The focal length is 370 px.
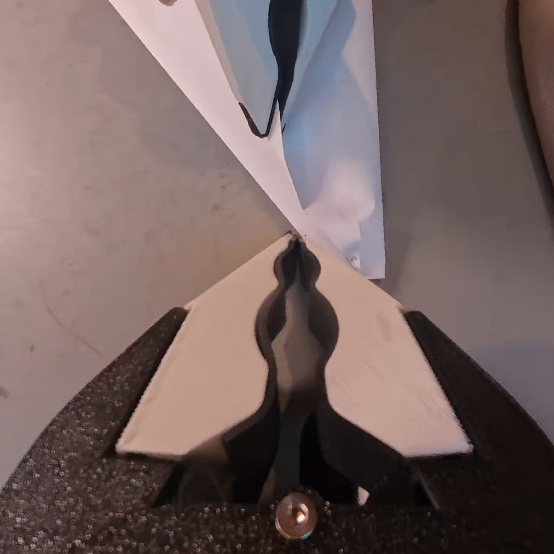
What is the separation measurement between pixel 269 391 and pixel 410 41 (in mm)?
193

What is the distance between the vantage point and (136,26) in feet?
0.58

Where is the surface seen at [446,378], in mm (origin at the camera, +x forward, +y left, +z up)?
(76, -36, -22)

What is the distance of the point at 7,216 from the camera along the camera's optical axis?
0.15 meters

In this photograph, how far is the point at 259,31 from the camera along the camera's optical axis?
0.12 m

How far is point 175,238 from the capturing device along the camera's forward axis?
153 millimetres

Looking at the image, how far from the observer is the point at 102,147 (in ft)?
0.53

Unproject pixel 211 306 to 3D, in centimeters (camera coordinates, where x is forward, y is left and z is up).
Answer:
(10.0, 1.7, -0.8)

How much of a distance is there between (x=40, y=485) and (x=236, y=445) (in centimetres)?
3.1

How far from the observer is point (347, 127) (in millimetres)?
162

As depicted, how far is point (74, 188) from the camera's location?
15.7 centimetres

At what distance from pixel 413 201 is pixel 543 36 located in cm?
10.2

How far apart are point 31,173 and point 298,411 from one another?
0.467 feet

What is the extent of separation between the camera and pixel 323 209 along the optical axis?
157 millimetres

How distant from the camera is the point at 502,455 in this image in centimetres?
6.1

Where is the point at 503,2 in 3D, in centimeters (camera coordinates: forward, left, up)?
(19.5, -12.4, 15.0)
